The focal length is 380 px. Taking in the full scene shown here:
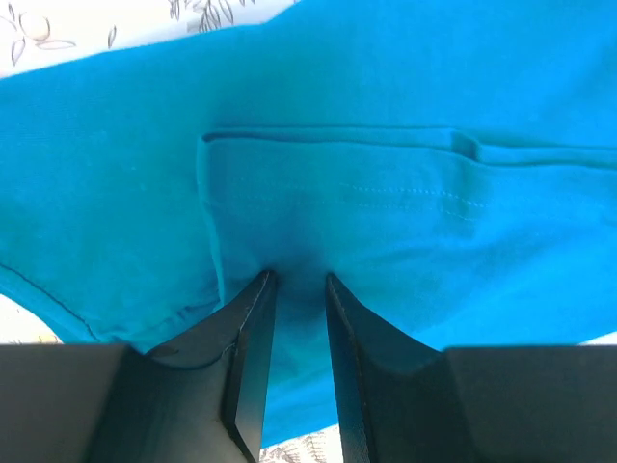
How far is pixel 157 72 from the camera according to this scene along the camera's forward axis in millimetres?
108

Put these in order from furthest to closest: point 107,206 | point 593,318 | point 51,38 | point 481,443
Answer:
point 593,318 → point 107,206 → point 51,38 → point 481,443

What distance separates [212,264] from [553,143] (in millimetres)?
126

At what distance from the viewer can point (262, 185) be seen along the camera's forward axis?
0.126 m

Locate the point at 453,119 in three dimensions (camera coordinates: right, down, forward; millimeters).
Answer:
(49, -37, 121)

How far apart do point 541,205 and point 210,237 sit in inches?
4.65

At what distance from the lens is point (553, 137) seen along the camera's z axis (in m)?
0.125

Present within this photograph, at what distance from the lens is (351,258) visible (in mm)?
140

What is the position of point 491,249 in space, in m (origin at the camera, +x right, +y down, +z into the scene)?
(0.072, 0.005, 0.142)

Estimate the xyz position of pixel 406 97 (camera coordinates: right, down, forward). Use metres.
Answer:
(0.033, -0.042, 0.116)

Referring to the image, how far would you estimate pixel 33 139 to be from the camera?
0.376 feet

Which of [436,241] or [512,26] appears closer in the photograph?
[512,26]

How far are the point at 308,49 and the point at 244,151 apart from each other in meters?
0.036

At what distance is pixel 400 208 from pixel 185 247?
0.078m

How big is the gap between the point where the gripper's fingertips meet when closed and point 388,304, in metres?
0.038

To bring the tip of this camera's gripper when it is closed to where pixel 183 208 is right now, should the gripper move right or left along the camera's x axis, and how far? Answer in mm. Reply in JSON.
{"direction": "left", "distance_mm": 39}

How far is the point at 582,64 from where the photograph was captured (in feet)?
0.373

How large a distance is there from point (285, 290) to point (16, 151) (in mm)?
100

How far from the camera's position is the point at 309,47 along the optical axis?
107mm

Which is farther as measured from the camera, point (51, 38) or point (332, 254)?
point (332, 254)

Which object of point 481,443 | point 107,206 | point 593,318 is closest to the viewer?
point 481,443

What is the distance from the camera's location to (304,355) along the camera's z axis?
163 millimetres

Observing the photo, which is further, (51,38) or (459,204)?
(459,204)

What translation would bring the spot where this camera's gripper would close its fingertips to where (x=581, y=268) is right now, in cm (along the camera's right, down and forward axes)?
(11.4, -0.4, 0.1)

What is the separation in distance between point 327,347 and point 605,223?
116 mm

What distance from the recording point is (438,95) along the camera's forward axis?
117 mm

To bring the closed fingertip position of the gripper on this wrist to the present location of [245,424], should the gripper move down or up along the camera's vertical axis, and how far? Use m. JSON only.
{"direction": "down", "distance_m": 0.024}
